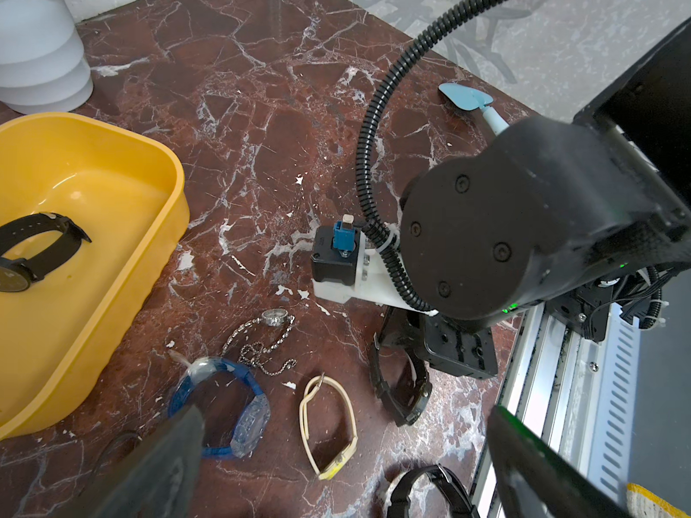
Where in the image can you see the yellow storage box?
(174, 192)

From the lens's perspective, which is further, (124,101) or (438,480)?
(124,101)

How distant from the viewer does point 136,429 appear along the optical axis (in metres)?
0.234

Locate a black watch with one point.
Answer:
(19,255)

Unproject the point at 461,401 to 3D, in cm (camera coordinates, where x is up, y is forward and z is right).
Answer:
(-13.2, 28.7, 11.5)

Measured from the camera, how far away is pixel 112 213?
300mm

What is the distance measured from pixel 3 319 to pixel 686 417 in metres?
0.677

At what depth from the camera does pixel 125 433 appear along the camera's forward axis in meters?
0.229

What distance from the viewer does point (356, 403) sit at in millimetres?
271

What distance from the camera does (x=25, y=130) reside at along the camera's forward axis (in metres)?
0.261

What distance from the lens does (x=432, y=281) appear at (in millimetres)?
119

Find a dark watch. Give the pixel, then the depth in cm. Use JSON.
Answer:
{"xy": [401, 386], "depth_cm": 28.4}

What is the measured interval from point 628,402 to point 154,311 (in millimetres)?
498

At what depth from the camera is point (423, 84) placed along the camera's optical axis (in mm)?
502

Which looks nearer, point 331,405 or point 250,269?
point 331,405

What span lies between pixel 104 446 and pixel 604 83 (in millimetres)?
805

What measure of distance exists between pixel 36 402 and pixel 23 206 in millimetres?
201

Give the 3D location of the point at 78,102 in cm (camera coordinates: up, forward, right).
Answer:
(17.6, 34.9, -32.0)

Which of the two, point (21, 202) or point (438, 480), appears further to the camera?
point (21, 202)

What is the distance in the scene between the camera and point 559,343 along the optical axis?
0.333m
